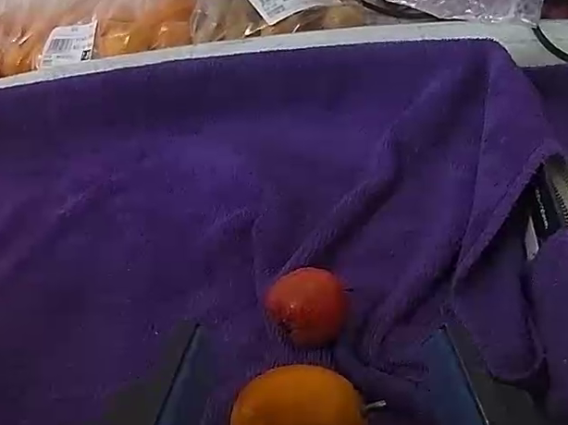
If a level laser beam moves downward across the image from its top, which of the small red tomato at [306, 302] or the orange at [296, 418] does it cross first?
The small red tomato
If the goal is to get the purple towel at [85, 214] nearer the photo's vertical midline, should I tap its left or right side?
Left
